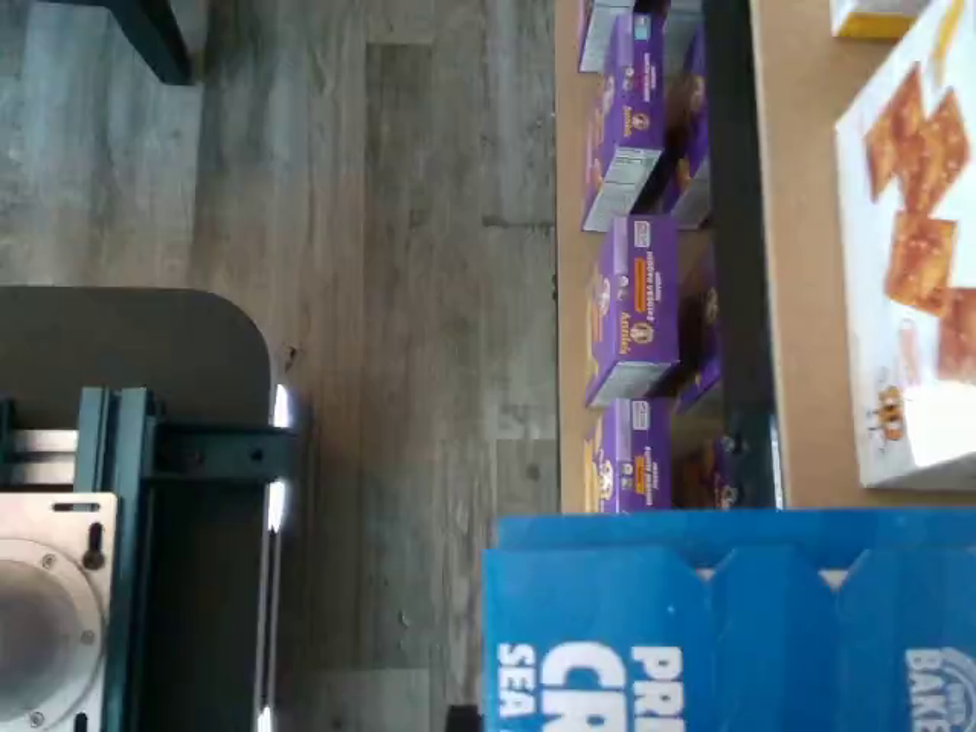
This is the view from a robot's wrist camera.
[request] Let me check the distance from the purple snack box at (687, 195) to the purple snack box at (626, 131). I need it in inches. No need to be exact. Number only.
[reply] 6
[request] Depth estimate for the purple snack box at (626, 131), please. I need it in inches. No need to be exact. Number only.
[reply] 33
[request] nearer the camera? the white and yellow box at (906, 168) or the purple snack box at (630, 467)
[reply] white and yellow box
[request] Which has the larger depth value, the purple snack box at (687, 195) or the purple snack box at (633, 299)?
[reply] purple snack box at (687, 195)
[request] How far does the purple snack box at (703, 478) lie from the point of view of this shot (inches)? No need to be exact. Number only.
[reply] 34
